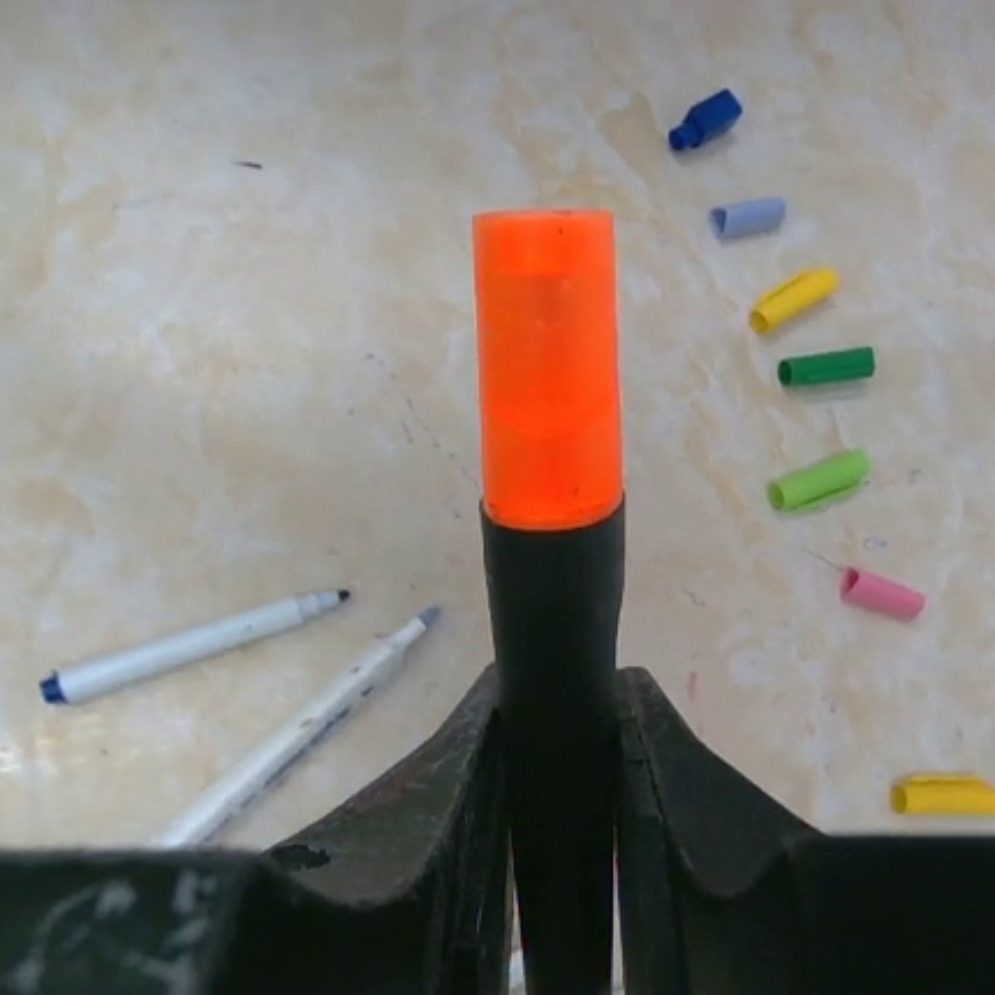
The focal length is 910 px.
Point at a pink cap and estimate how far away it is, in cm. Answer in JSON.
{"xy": [864, 588], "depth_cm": 33.7}
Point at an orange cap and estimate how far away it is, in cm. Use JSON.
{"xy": [544, 264], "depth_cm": 9.0}
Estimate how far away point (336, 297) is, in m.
0.308
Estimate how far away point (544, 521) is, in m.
0.099
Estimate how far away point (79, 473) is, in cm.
26.9
